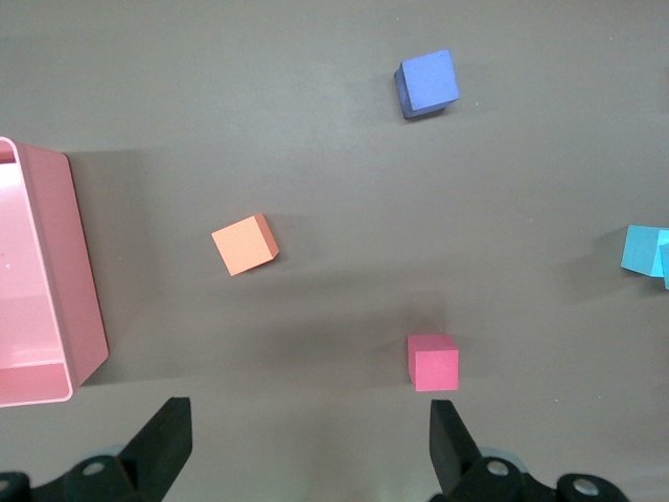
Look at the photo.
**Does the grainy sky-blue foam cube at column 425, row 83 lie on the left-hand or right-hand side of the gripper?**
right

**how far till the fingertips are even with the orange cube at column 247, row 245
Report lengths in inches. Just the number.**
13.7

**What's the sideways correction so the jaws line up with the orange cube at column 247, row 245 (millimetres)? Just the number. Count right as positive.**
-104

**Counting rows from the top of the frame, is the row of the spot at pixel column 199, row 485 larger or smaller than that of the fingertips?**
larger

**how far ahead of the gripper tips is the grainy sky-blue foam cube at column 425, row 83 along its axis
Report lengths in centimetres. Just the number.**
33.7

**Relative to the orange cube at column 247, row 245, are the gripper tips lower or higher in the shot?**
lower

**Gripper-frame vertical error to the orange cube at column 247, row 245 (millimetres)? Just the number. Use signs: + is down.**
-45

